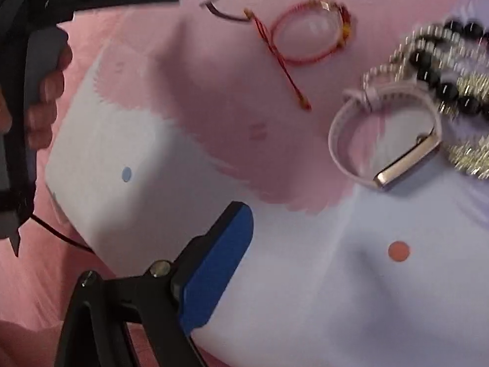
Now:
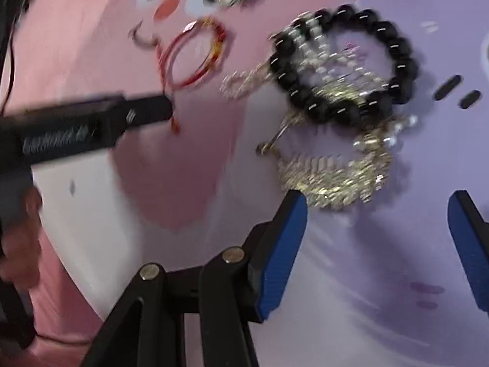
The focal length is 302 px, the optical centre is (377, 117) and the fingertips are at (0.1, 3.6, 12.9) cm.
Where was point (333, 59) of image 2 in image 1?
[467, 59]
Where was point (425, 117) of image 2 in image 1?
out of view
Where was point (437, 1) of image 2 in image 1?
out of view
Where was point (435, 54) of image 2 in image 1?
out of view
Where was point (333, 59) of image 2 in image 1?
[466, 59]
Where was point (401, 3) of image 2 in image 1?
out of view
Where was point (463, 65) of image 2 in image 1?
out of view
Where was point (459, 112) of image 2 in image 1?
out of view
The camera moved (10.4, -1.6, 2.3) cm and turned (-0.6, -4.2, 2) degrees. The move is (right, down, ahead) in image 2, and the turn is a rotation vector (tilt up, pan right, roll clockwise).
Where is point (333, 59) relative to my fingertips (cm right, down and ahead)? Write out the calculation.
Same point in image 1: (467, 59)
Lens distortion: small
Corrected for the turn = (467, 59) rotated by (0.6, 4.2, -2) degrees = (490, 51)
Disparity in x = 490 - 333 = 157 px
Pixels from centre = 490 - 377 = 113 px
Depth = (focal length * move right - pixels from centre * move ahead) / disparity = (302 * 10.4 - 113 * 2.3) / 157 = (3140.8 - 259.9) / 157 = 2880.9 / 157 = 18.3 cm
Right of the camera = (x - centre x) * depth / focal length = (333 - 377) * 18.3 / 302 = -2.7 cm
Down from the camera = (y - centre y) * depth / focal length = (59 - 117) * 18.3 / 302 = -3.5 cm
Offset = (right, down, depth) - fingertips = (-2.7, -3.5, 18.3) - (0.1, 3.6, 12.9) = (-2.8, -7.1, 5.4) cm
Is that point where the fingertips would close? no
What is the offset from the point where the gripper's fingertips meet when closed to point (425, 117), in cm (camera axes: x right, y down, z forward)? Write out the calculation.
Same point in image 1: out of view, so can't triangulate
Estimated depth ~ 16.5 cm
Right of the camera = (x - centre x) * depth / focal length = (425 - 377) * 16.5 / 302 = 2.6 cm
Down from the camera = (y - centre y) * depth / focal length = (117 - 117) * 16.5 / 302 = 0.0 cm
Offset = (right, down, depth) - fingertips = (2.6, 0.0, 16.5) - (0.1, 3.6, 12.9) = (2.5, -3.6, 3.6) cm
Is that point where the fingertips would close? no
